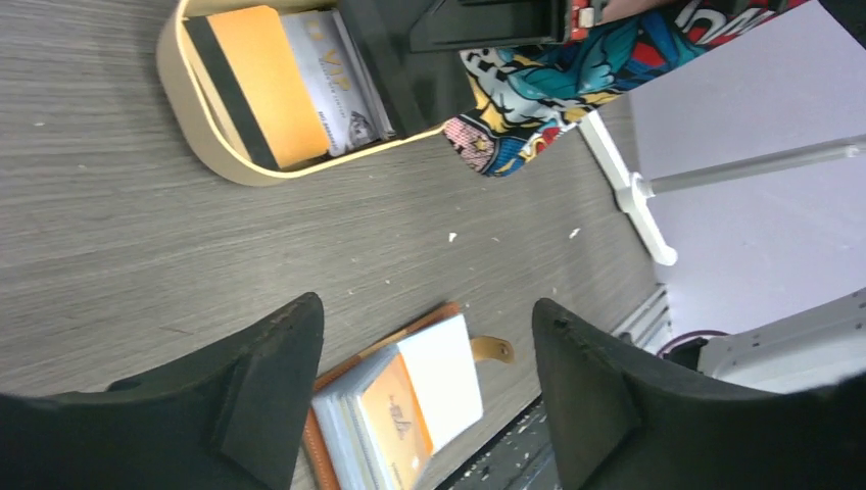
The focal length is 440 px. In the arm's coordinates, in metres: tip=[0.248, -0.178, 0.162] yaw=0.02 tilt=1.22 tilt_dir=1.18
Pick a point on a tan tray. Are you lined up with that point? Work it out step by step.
Tan tray: pixel (188, 101)
Spot straight below the gripper: (237, 309)
Offset right in the image ≈ -0.045 m
Offset up in the image ≈ 0.096 m
Image right, in the arm's axes = (cos(yaw), sin(yaw)) = (cos(0.02), sin(0.02)) = (1.000, 0.020)
Image up, in the arm's axes = (-sin(yaw), cos(yaw)) = (-0.020, 1.000)
Move = offset right × image right + offset up × image up = -0.045 × (1.000, 0.020) + 0.096 × (-0.020, 1.000) = (-0.047, 0.095) m
New position = tip + move = (0.248, -0.178) + (-0.047, 0.095) = (0.201, -0.083) m
Distance to move = √((-0.047)² + 0.095²) = 0.106 m
Lined up (within 0.02 m)? 0.106 ≥ 0.02, so no
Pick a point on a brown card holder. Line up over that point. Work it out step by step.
Brown card holder: pixel (491, 347)
Spot straight below the gripper: (237, 309)
Offset right in the image ≈ 0.211 m
Offset up in the image ≈ -0.028 m
Image right, in the arm's axes = (cos(yaw), sin(yaw)) = (cos(0.02), sin(0.02)) = (1.000, 0.020)
Image up, in the arm's axes = (-sin(yaw), cos(yaw)) = (-0.020, 1.000)
Move = offset right × image right + offset up × image up = 0.211 × (1.000, 0.020) + (-0.028) × (-0.020, 1.000) = (0.212, -0.024) m
New position = tip + move = (0.248, -0.178) + (0.212, -0.024) = (0.460, -0.202) m
Distance to move = √(0.212² + (-0.024)²) = 0.213 m
Lined up before the move (within 0.02 m)? 0.213 ≥ 0.02, so no
